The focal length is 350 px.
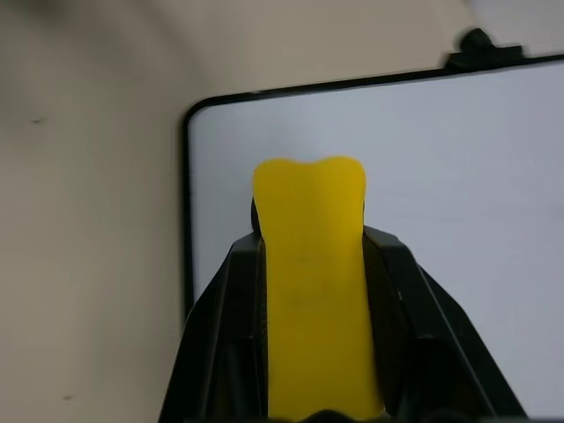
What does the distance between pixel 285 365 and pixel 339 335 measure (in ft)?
0.046

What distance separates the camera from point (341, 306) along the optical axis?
8.2 centimetres

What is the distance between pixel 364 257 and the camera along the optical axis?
0.289 ft

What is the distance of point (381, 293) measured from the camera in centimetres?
7.4

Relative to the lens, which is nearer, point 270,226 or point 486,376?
point 486,376

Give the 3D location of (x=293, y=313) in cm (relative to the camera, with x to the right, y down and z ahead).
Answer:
(0.4, 2.4, 8.2)

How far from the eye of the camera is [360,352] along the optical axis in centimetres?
7.8

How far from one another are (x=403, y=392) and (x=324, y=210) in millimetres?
46

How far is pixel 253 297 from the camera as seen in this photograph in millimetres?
67

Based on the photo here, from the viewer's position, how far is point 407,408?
2.66 inches

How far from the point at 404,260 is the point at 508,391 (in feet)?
0.095

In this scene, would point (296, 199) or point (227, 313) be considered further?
point (296, 199)

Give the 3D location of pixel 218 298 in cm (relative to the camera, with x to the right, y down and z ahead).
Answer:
(-1.2, 1.8, 7.0)

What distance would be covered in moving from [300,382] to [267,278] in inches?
0.95

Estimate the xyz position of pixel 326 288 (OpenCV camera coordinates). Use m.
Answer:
(0.012, 0.019, 0.084)

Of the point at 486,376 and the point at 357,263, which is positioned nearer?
the point at 486,376

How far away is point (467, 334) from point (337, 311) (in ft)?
0.091

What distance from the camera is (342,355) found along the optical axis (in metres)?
0.077

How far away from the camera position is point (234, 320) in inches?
2.49

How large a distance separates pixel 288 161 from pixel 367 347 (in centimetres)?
5.3

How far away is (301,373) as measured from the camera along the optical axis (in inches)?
3.00
